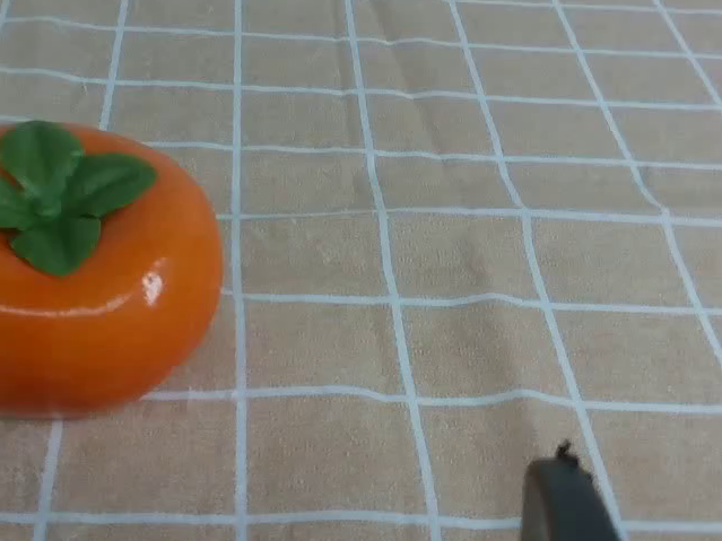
[request] Point 524,364 or point 293,128: which one is farther away from the camera? Answer in a sentence.
[reply] Comparing how far point 524,364 and point 293,128 are from the camera, the farther is point 293,128.
[request] Work out which of point 539,261 and point 219,366 is closer to the camera. Answer in a sentence.
[reply] Of point 539,261 and point 219,366, the camera is closer to point 219,366.
[request] camera to point 70,390 distance pls
Report lengths in centimetres. Answer in a sentence.
[reply] Point 70,390 has a depth from the camera of 23.7 centimetres.
